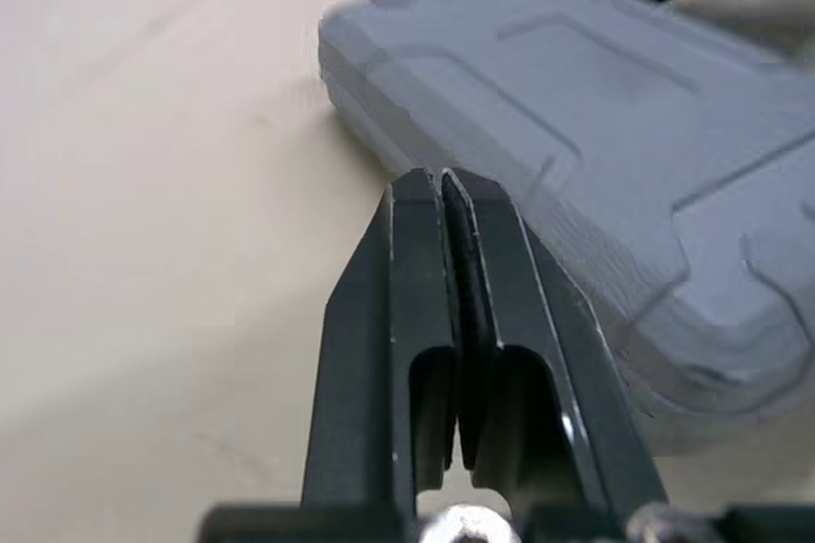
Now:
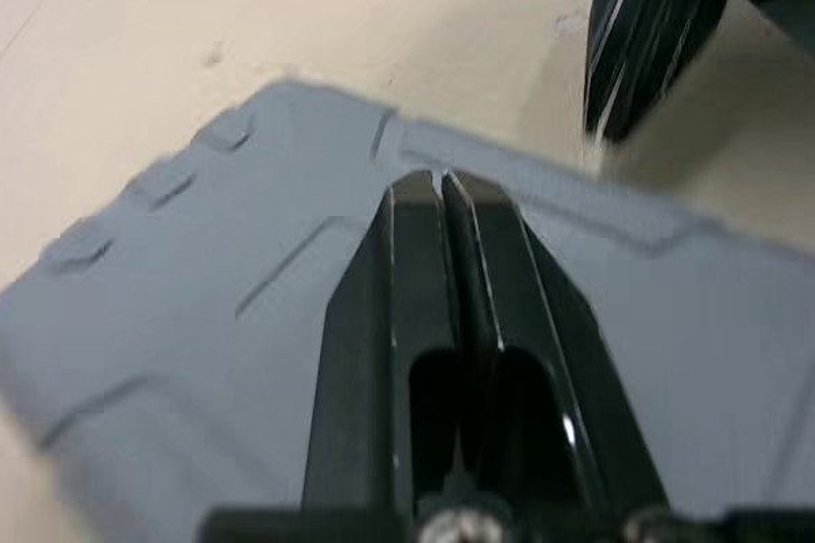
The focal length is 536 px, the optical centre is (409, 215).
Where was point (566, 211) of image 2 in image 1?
[731, 48]
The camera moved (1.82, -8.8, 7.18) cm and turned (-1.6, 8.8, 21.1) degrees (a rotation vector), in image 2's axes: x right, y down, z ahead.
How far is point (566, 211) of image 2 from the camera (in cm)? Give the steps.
Match in image 1: (731, 48)
Lens distortion: small
Corrected for the turn = (731, 48) rotated by (1.6, -8.8, -21.1) degrees = (555, -42)
Disparity in y = -42 - 211 = -253 px
Pixels from centre = -42 - 215 = -257 px
Depth = (focal length · move down - pixels from centre · move ahead) / disparity = (536 · (-8.8) - (-257) · 7.18) / (-253) = (-4716.8 - (-1845.26)) / (-253) = -2871.54 / (-253) = 11.3 cm
